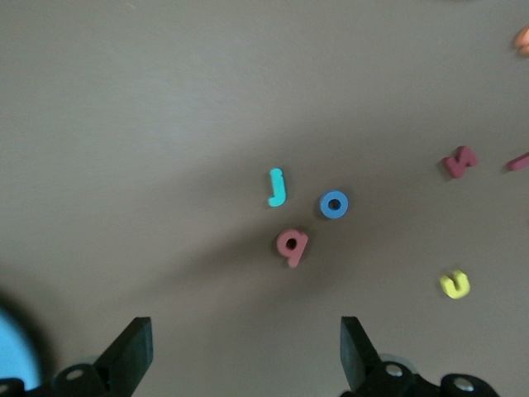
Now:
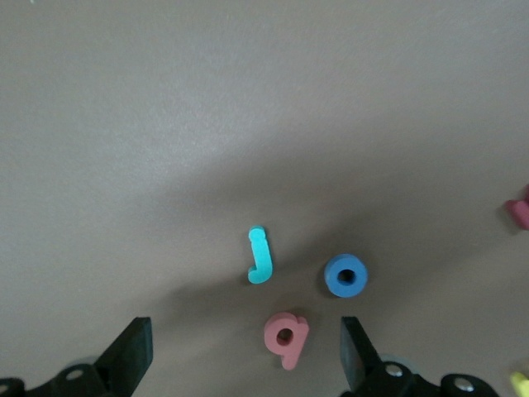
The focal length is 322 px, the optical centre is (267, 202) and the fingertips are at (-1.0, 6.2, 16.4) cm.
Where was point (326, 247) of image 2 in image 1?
[321, 184]
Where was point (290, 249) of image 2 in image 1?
[297, 184]
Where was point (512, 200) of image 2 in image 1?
[446, 157]
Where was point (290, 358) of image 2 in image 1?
[294, 259]
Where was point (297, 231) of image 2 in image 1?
[302, 172]
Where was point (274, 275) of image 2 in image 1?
[287, 201]
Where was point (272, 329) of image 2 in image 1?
[283, 238]
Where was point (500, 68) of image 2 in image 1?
[442, 66]
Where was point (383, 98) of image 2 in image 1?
[364, 84]
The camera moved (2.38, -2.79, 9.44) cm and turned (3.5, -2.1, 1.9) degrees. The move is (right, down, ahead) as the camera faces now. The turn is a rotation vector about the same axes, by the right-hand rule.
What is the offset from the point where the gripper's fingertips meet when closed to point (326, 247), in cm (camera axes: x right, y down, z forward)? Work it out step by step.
Same point in image 1: (321, 184)
Lens distortion: small
Corrected for the turn = (321, 184) rotated by (-3.5, 2.1, -1.9) degrees = (333, 202)
Disparity in y = 202 - 247 = -45 px
Pixels from centre = 202 - 202 = 0 px
Depth = (focal length * move down - pixels from centre * move ahead) / disparity = (322 * (-2.79) - 0 * 9.44) / (-45) = (-898.38 - 0) / (-45) = -898.38 / (-45) = 20.0 cm
Right of the camera = (x - centre x) * depth / focal length = (326 - 267) * 20.0 / 322 = 3.7 cm
Down from the camera = (y - centre y) * depth / focal length = (247 - 202) * 20.0 / 322 = 2.8 cm
From the fingertips = (right, down, depth) - fingertips = (3.7, 2.8, 20.0) - (-1.0, 6.2, 16.4) = (4.7, -3.4, 3.6) cm
Between the fingers? no
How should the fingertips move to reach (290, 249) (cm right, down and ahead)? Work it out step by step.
Same point in image 1: (297, 184)
Lens distortion: small
Corrected for the turn = (297, 184) rotated by (-3.5, 2.1, -1.9) degrees = (309, 202)
Disparity in y = 202 - 249 = -47 px
Pixels from centre = 202 - 202 = 0 px
Depth = (focal length * move down - pixels from centre * move ahead) / disparity = (322 * (-2.79) - 0 * 9.44) / (-47) = (-898.38 - 0) / (-47) = -898.38 / (-47) = 19.1 cm
Right of the camera = (x - centre x) * depth / focal length = (290 - 267) * 19.1 / 322 = 1.4 cm
Down from the camera = (y - centre y) * depth / focal length = (249 - 202) * 19.1 / 322 = 2.8 cm
From the fingertips = (right, down, depth) - fingertips = (1.4, 2.8, 19.1) - (-1.0, 6.2, 16.4) = (2.4, -3.4, 2.7) cm
Between the fingers? no
